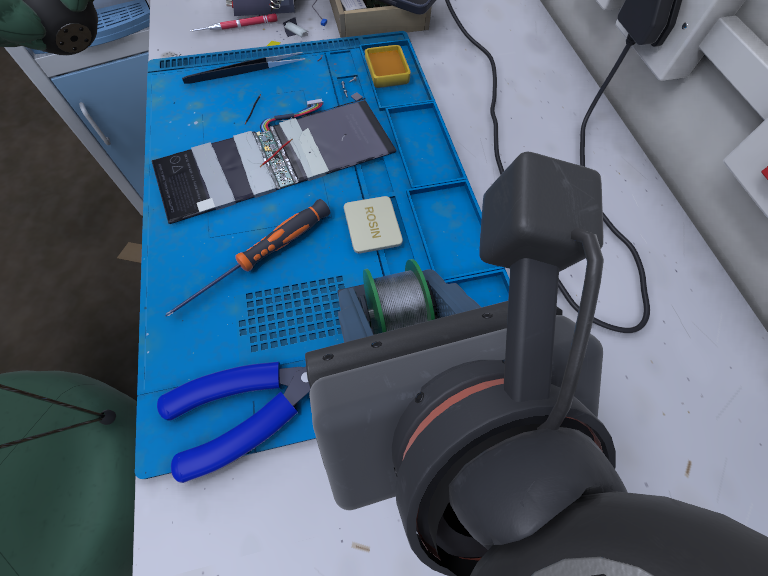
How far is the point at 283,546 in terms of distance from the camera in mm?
262

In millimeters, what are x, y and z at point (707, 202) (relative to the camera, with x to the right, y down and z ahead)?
(294, -78, 374)

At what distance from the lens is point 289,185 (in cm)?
38.6

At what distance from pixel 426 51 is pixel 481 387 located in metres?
0.48

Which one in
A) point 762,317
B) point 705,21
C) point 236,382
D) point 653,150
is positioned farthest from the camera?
point 653,150

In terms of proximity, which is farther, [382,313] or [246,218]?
[246,218]

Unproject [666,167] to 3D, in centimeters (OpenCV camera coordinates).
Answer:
(28.1, -12.0, 41.0)

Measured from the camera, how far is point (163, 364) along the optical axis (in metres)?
0.31

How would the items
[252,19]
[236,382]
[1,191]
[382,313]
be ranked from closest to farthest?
[382,313], [236,382], [252,19], [1,191]

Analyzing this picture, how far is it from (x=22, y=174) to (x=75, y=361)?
722 millimetres

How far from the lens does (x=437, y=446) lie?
114 millimetres

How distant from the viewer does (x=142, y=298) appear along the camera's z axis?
331 mm

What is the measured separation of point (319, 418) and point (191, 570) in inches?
7.87

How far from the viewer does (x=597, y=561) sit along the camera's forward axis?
0.07 metres

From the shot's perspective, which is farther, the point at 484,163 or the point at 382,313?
the point at 484,163

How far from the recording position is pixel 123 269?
1.19 m

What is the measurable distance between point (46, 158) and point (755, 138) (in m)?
1.78

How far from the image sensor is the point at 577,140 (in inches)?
16.97

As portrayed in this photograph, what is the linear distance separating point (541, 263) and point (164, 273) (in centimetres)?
32.3

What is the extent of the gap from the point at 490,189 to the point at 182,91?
1.462 feet

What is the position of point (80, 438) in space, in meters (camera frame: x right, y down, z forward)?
(-0.575, 0.285, 0.780)

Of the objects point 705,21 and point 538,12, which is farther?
point 538,12

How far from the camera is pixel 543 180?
101mm
